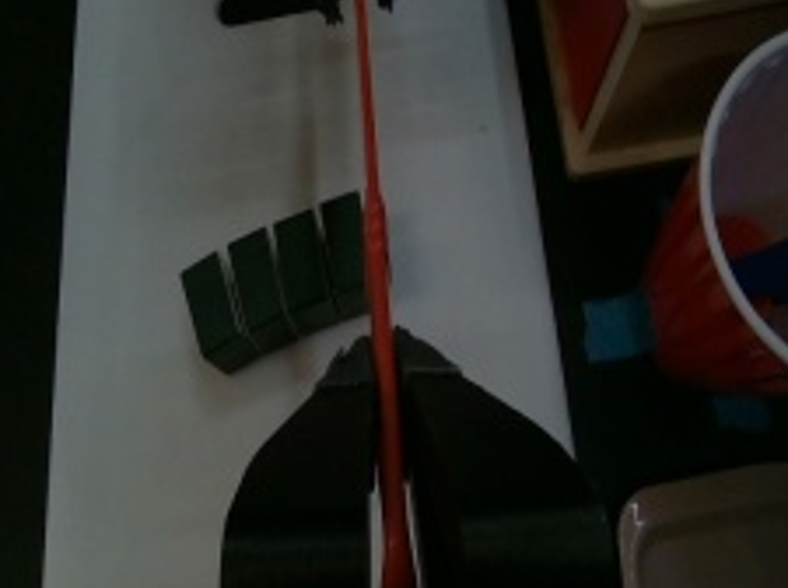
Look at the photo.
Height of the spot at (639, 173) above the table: 0 mm
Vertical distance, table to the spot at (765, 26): 86 mm
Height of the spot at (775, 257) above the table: 61 mm
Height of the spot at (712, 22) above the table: 92 mm
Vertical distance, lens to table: 280 mm
